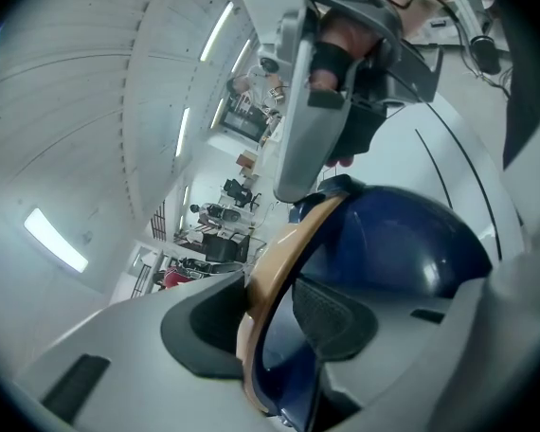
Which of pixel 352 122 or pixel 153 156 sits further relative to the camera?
pixel 153 156

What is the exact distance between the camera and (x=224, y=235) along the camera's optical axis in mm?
3704

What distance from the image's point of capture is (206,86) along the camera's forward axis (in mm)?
2995

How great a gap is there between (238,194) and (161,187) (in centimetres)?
244.1

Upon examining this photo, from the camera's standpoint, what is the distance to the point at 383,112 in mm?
87

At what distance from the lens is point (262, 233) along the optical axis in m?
3.143

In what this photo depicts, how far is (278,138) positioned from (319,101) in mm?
1687

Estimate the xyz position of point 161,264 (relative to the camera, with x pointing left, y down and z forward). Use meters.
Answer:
(2.389, 1.121, 2.651)

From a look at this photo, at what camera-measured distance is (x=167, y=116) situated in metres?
2.229

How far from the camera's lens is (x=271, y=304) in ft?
0.311

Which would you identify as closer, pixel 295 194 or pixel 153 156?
pixel 295 194

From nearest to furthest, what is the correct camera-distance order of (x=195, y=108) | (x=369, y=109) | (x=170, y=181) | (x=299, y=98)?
(x=299, y=98), (x=369, y=109), (x=195, y=108), (x=170, y=181)

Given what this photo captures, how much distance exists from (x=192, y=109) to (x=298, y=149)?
483.7cm

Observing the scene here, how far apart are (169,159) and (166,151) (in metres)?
0.418

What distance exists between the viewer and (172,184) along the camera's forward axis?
12.915 ft

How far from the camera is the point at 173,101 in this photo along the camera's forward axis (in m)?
2.146

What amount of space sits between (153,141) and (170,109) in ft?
2.564

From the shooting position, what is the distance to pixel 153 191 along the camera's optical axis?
3228 mm

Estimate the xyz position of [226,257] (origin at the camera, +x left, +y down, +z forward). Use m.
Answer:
(0.773, 0.750, 2.479)

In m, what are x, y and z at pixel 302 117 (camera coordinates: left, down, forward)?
(-0.019, -0.056, 0.070)

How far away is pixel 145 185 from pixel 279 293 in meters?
3.958

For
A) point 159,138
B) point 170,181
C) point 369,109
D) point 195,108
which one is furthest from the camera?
point 170,181

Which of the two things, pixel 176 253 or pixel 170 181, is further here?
pixel 170 181
